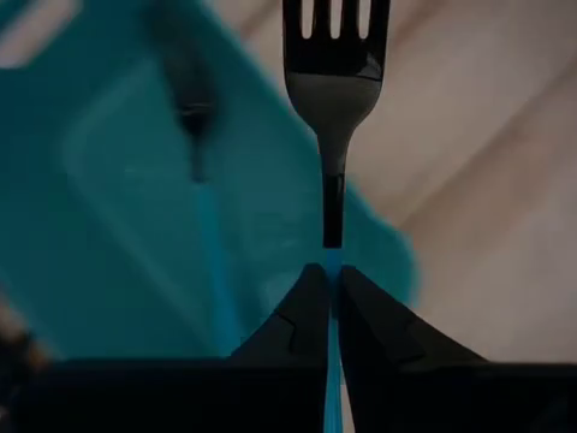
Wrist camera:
> Range to the fork near [333, 108]? Answer in a sentence.
The z-distance from the camera to the fork near [333, 108] is 3.8 inches.
> What depth would a depth sensor at the camera report for the point at [495, 303]? Answer in a sentence.
The depth of the point at [495, 303] is 8.7 inches.
> The point at [170, 199] and the fork near [333, 108]: distance? Answer in a sentence.
The Euclidean distance from the point at [170, 199] to the fork near [333, 108] measures 6.2 inches.
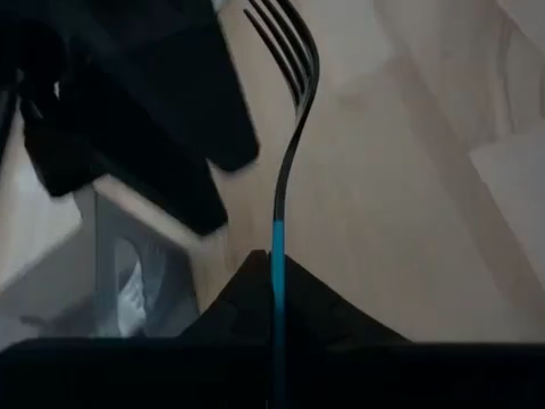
> Range to the point at [484, 109]? Answer in a sentence.
The z-distance from the camera to the point at [484, 109] is 7.3 inches.
> What depth would a depth sensor at the camera report for the point at [254, 83]? Answer in a sentence.
The depth of the point at [254, 83] is 11.0 inches.
> The point at [484, 109] and the point at [185, 120]: distance? Answer in a sentence.
The Euclidean distance from the point at [484, 109] to the point at [185, 120] measures 6.3 inches.
